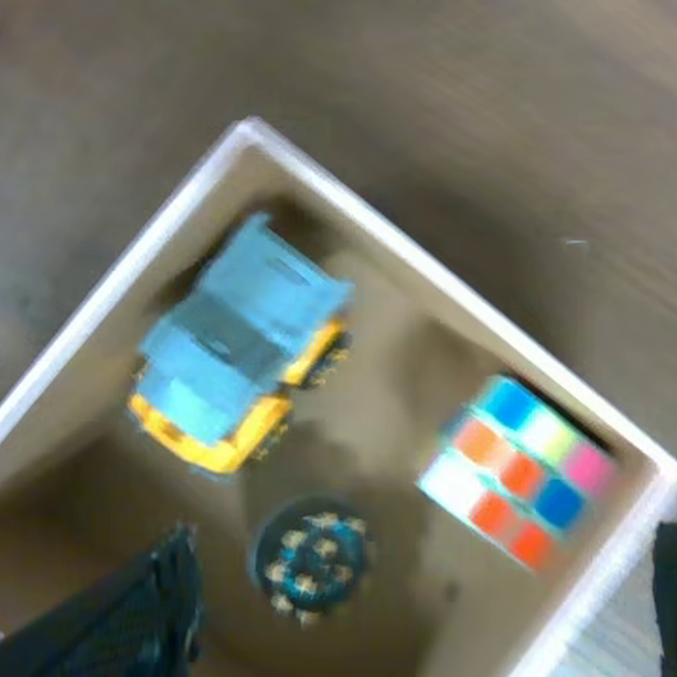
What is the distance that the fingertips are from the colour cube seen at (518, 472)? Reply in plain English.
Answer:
The fingertips are 15.2 cm from the colour cube seen at (518, 472).
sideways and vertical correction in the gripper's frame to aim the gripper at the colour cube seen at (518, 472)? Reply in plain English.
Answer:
Aligning the claw with the colour cube seen at (518, 472) in the gripper frame takes 4.2 cm to the right and 7.7 cm down.
